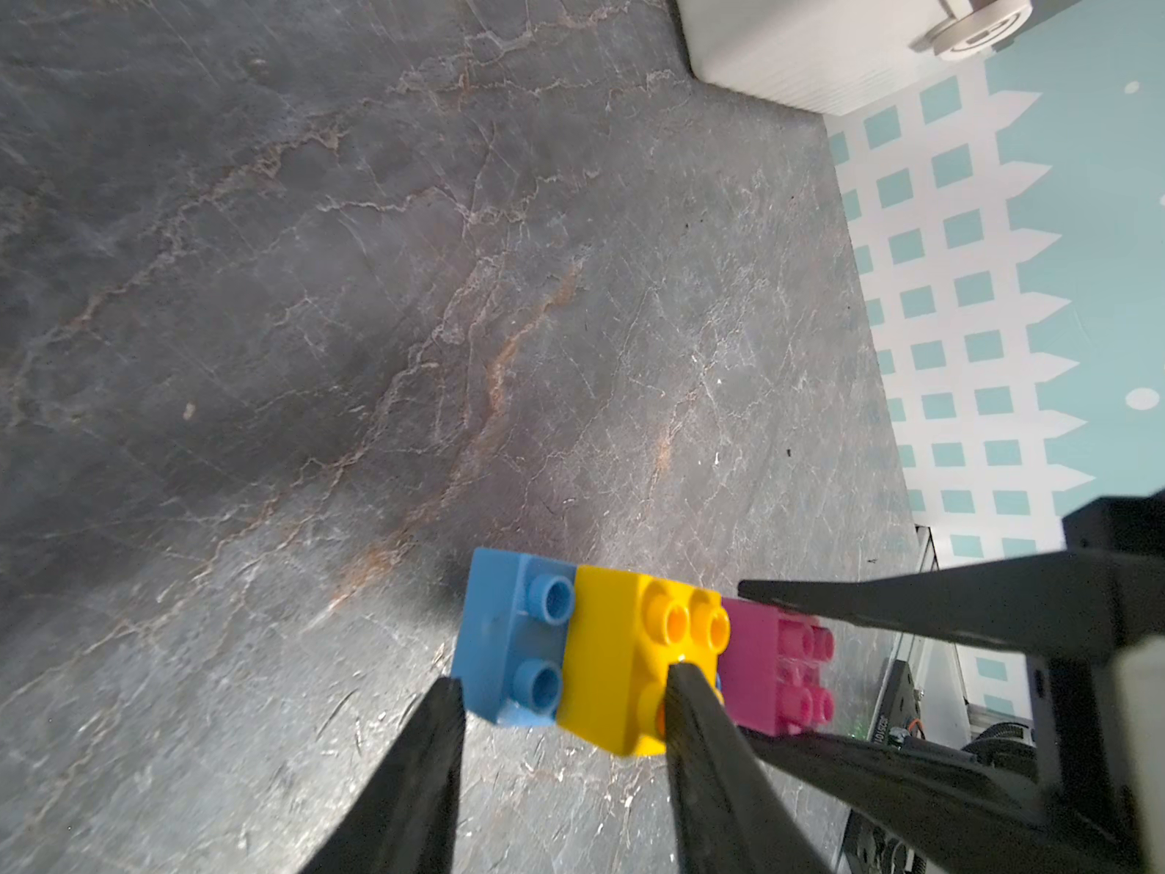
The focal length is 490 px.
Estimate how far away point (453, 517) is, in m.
0.179
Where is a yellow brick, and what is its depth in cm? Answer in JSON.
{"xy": [646, 621], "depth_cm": 10.0}
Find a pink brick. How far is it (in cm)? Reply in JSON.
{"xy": [778, 701], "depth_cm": 13.7}
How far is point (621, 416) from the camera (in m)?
0.248
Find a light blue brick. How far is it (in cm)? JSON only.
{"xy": [519, 603], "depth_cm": 10.2}
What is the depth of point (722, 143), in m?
0.349
